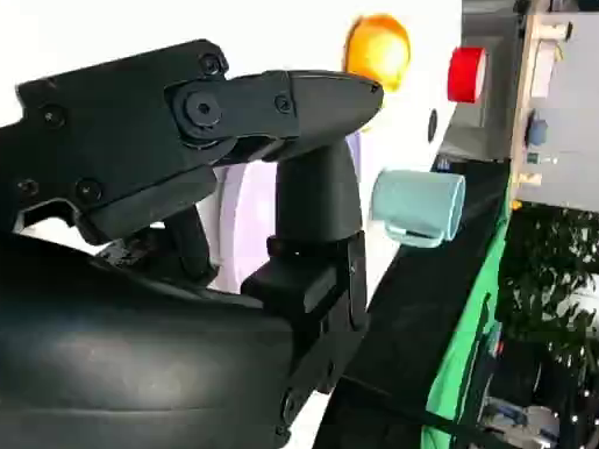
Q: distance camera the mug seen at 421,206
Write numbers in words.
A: Fifty-two centimetres
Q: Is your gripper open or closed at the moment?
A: It looks closed or nearly closed, with the fingertips close together.
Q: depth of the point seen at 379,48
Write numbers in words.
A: Thirty-nine centimetres
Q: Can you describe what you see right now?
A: My black gripper is over a pale lilac plate on a white table, with a light teal mug, an orange object and a red item nearby, and the room appears turned on its side.
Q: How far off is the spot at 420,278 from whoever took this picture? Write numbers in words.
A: One hundred centimetres
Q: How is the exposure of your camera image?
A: Overexposed on the white tabletop
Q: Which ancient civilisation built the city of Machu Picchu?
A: The Inca built Machu Picchu in the 15th century.
